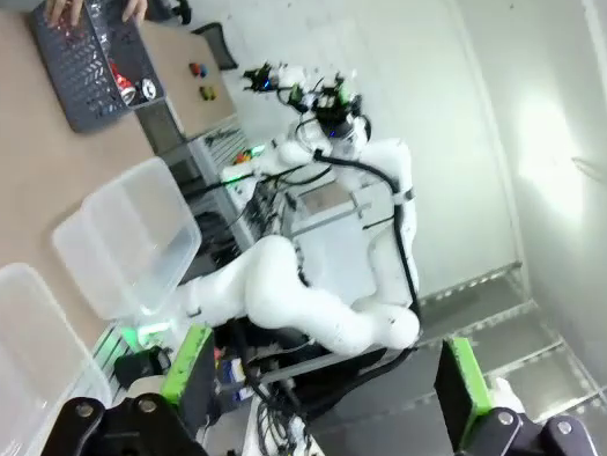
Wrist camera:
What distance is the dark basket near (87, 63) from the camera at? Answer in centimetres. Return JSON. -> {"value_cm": 64.3}
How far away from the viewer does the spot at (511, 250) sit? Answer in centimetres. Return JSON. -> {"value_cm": 352.2}
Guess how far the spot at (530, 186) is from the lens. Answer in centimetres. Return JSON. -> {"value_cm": 284.6}
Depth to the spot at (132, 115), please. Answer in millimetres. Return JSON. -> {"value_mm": 963}
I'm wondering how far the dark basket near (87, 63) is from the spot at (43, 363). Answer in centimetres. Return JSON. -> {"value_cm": 51.0}
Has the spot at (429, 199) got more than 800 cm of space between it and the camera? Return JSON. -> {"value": false}
